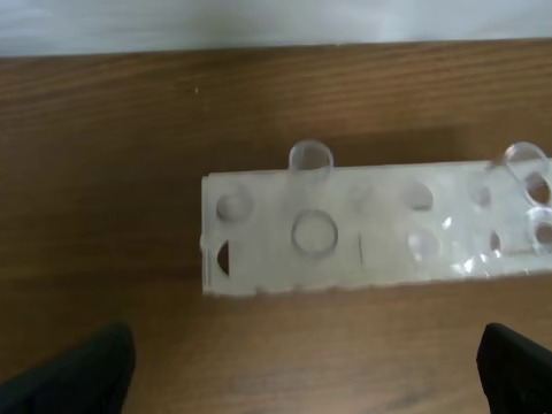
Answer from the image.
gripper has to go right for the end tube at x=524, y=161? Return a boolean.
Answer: true
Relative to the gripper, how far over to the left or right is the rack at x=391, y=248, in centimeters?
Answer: right 3.6 cm
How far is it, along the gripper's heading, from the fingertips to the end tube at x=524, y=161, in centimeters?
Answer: 11.6 cm
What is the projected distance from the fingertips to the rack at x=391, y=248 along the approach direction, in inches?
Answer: 3.1 in
